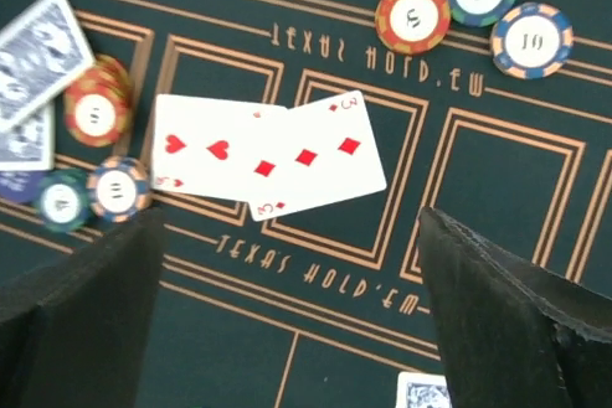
> Sorting detections by x ascending, would the card at 37,55 come after or before an object sitting exactly at the image centre?
before
> Moving the blue chip at 11,184 which way, left or right, would make it more off-centre in the picture?
left
> Coming at the card at 37,55 from the side opposite the gripper: is that from the left or right in the image?
left
> Would it be wrong to say the blue chip at 11,184 is in the right half of the picture?
yes
